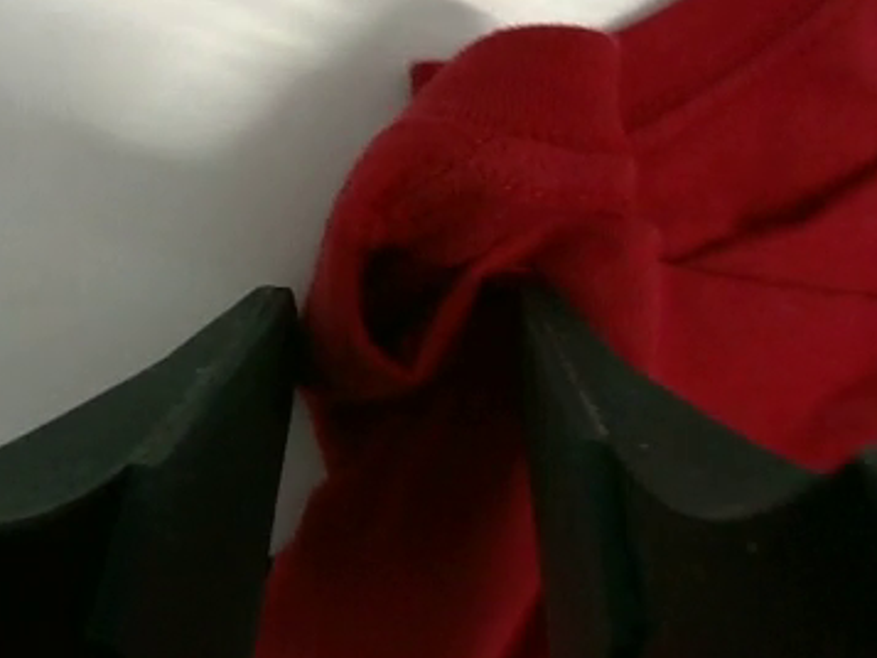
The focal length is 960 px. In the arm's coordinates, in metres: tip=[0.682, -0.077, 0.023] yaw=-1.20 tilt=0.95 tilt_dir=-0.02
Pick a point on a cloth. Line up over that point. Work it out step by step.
Cloth: pixel (821, 190)
Spot straight below the gripper: (399, 301)
Error right in the picture ~ 0.103 m
Error up in the picture ~ 0.016 m
Picture right, in the arm's axes = (cos(yaw), sin(yaw)) = (cos(-1.20), sin(-1.20)) = (0.362, -0.932)
Picture up, in the arm's axes = (-sin(yaw), cos(yaw)) = (0.932, 0.362)
Move = error right * picture right + error up * picture up = 0.103 * (0.362, -0.932) + 0.016 * (0.932, 0.362) = (0.052, -0.090) m
Target = tip + move = (0.682, -0.077) + (0.052, -0.090) = (0.734, -0.167) m
Length of the move = sqrt(0.052**2 + (-0.090)**2) = 0.104 m
Lined up to begin with (within 0.02 m)? 0.104 >= 0.02, so no
